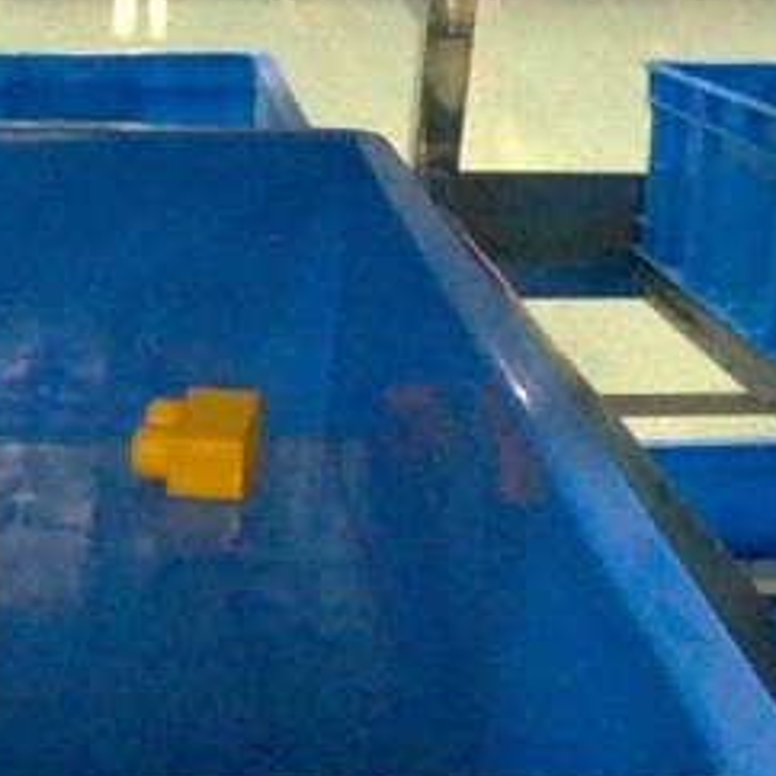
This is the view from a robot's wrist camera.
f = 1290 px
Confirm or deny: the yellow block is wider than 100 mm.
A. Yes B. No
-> B
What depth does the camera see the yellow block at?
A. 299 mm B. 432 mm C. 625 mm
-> C
